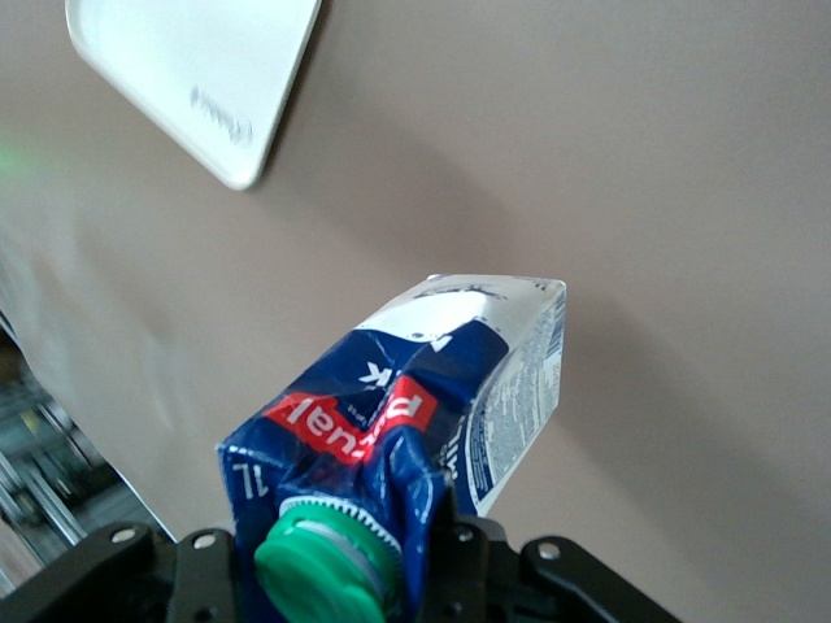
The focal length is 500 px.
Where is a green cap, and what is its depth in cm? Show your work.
Position in the image: (325, 565)
Edge pixels: (255, 563), (396, 563)
Apparent size = 396 − 255 = 141 px
Actual size ≈ 3.1 cm
Distance = focal length × actual size ÷ apparent size = 500 × 3.1 ÷ 141 = 11.0 cm
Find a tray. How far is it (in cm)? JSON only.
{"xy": [182, 78], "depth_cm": 48.9}
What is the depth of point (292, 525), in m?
0.111
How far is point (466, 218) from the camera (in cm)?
38.9
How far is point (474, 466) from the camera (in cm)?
15.1
